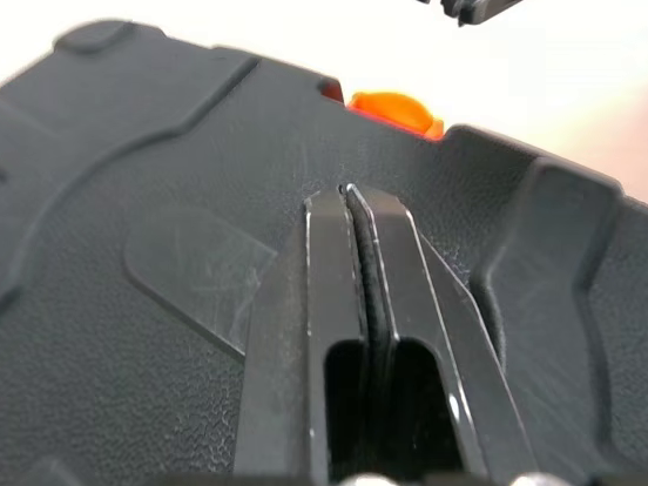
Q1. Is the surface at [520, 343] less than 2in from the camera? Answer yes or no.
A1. no

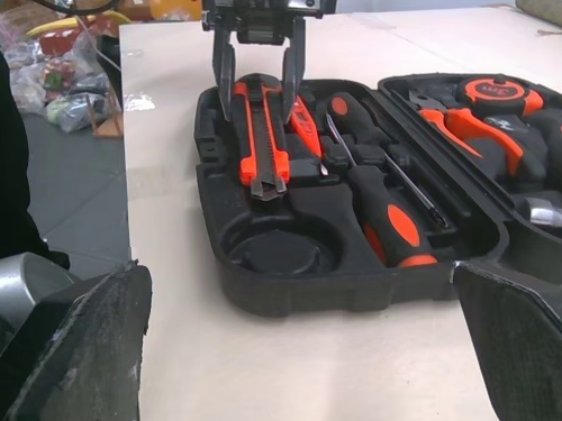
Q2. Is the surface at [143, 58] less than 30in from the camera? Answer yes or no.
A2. yes

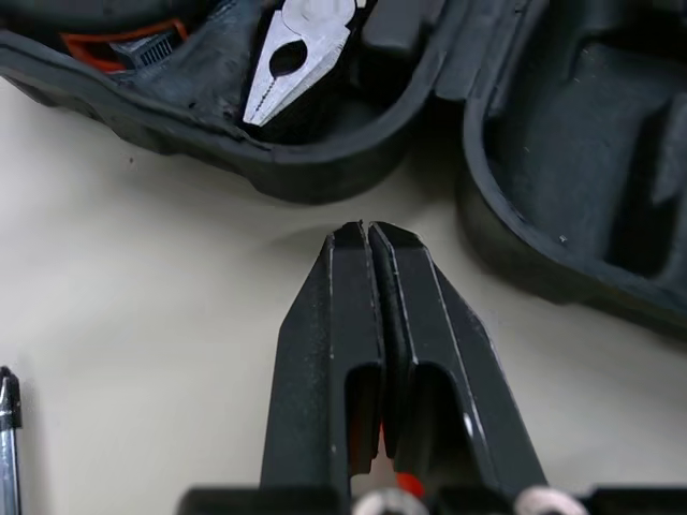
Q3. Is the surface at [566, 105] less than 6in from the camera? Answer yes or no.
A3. yes

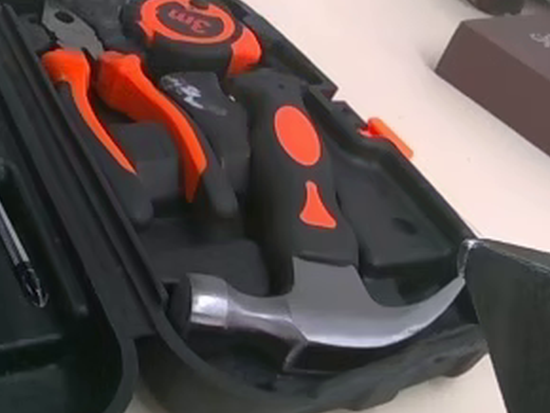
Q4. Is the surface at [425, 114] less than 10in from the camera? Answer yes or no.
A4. no

